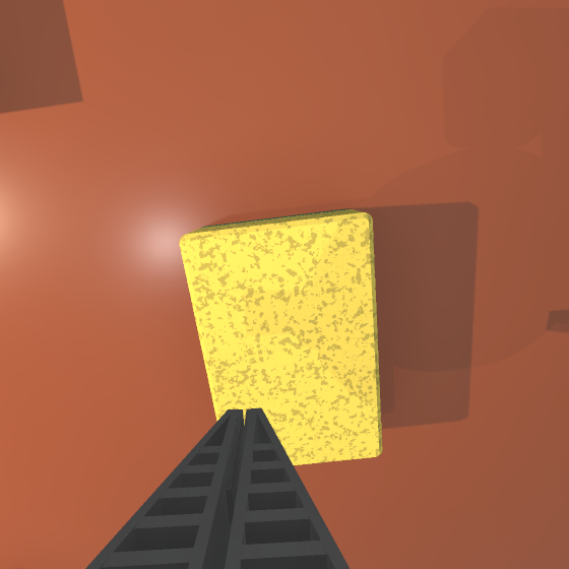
Q1. depth of the sponge @ (293, 327)
1. 23.4 centimeters 2. 12.7 centimeters
A1. 2

Q2. depth of point (362, 329)
1. 7.4 centimeters 2. 2.5 centimeters 3. 12.7 centimeters 4. 4.3 centimeters
A2. 3

Q3. depth of point (338, 466)
1. 18.6 centimeters 2. 39.0 centimeters
A3. 1

Q4. depth of point (345, 315)
1. 12.5 centimeters 2. 70.4 centimeters 3. 39.6 centimeters 4. 22.3 centimeters
A4. 1

